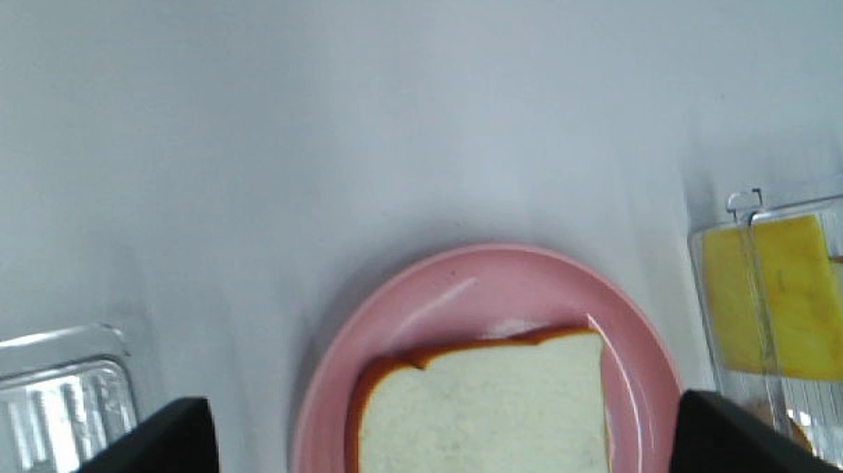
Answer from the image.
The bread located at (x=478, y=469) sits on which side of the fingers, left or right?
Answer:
right
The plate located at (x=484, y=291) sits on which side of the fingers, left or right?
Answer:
right
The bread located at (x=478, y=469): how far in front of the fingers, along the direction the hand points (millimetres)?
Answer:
165
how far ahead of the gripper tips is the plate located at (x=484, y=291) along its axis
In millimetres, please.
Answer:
218
